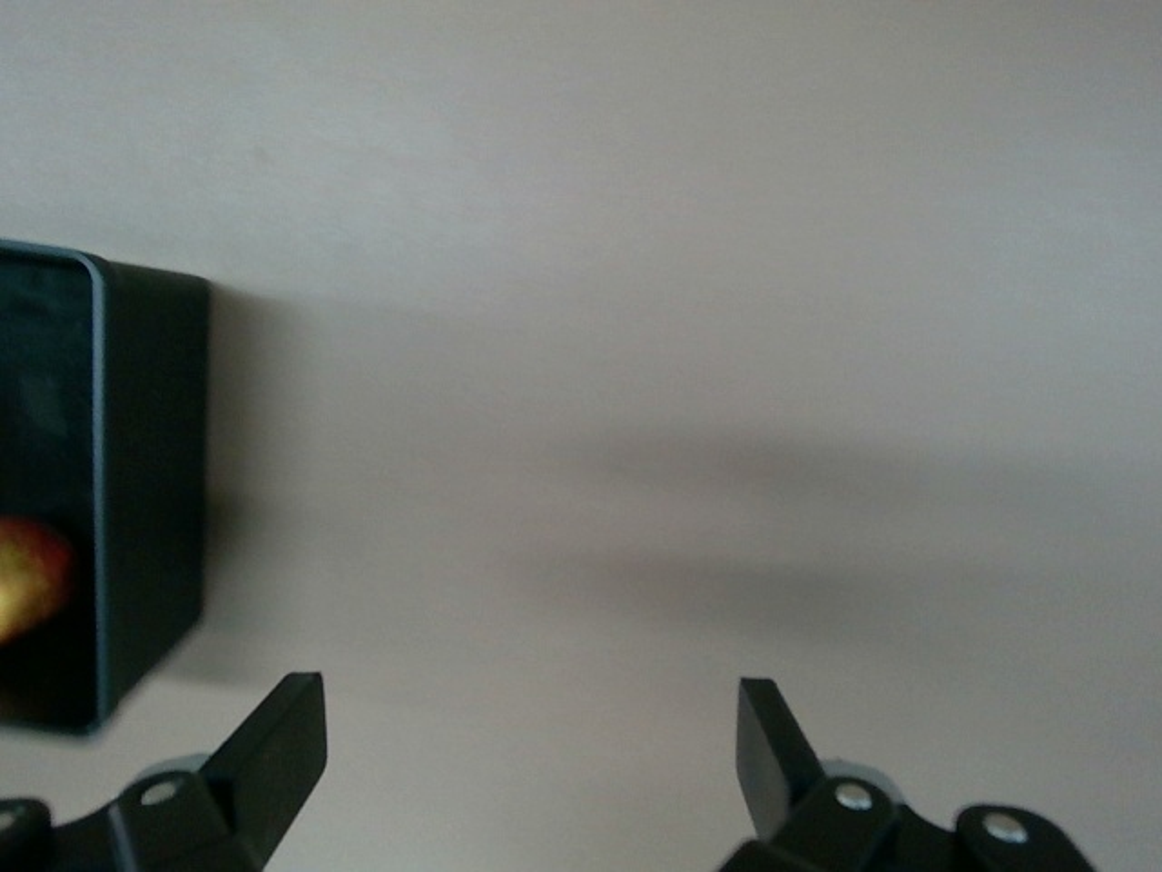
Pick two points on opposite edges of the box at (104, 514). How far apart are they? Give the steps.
Actual size ~ 21.7 cm
Opposite edges: (104, 260), (104, 720)
Size in pixels = 720 - 260 = 460 px
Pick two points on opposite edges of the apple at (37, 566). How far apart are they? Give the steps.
Actual size ~ 5.7 cm
Opposite edges: (37, 522), (37, 625)
Size in pixels = 625 - 522 = 103 px
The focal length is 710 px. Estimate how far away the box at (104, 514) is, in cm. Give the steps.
Depth = focal length * actual size / size in pixels = 710 * 21.7 / 460 = 33.5 cm
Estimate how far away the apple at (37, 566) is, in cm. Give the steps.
Depth = focal length * actual size / size in pixels = 710 * 5.7 / 103 = 39.3 cm
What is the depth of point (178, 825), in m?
0.099
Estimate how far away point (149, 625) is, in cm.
37.0
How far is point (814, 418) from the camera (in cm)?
39.8
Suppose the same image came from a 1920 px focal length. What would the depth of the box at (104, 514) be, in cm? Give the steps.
Depth = focal length * actual size / size in pixels = 1920 * 21.7 / 460 = 90.6 cm
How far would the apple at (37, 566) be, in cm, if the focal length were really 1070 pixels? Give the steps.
Depth = focal length * actual size / size in pixels = 1070 * 5.7 / 103 = 59.2 cm
